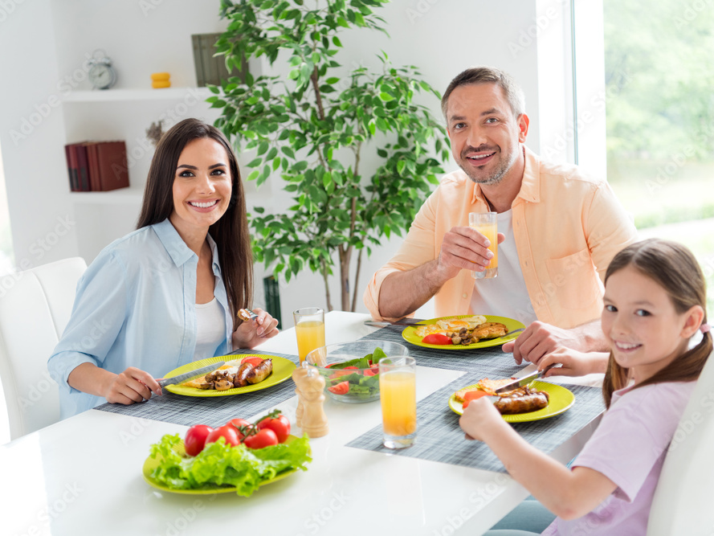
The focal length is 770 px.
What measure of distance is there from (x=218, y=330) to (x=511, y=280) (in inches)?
34.1

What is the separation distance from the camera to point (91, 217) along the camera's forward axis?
14.5 ft

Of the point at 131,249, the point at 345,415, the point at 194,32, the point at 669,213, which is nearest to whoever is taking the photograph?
the point at 345,415

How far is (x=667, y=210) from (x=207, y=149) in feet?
6.22

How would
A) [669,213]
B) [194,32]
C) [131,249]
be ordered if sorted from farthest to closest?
[194,32], [669,213], [131,249]

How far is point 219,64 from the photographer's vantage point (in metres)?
3.70

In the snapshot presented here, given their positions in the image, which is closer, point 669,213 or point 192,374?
point 192,374

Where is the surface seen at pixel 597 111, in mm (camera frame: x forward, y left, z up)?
(3061, -969, 630)

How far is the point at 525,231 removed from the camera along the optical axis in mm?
2213

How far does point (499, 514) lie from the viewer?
115 cm

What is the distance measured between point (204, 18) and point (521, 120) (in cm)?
214

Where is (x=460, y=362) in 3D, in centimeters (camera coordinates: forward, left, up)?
(176, -24, -22)

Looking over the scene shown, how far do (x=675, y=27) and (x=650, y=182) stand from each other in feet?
1.94

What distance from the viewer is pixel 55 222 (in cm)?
437

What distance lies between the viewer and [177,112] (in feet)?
13.3

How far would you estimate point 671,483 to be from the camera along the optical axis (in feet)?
3.81

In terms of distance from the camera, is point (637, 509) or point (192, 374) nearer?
point (637, 509)

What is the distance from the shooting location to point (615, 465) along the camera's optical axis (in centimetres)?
111

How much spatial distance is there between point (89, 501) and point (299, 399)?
1.29ft

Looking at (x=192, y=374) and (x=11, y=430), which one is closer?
(x=192, y=374)

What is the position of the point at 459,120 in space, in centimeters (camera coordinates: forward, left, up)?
(226, -30, 44)

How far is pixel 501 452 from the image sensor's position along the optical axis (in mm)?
1167

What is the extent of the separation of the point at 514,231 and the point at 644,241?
98cm
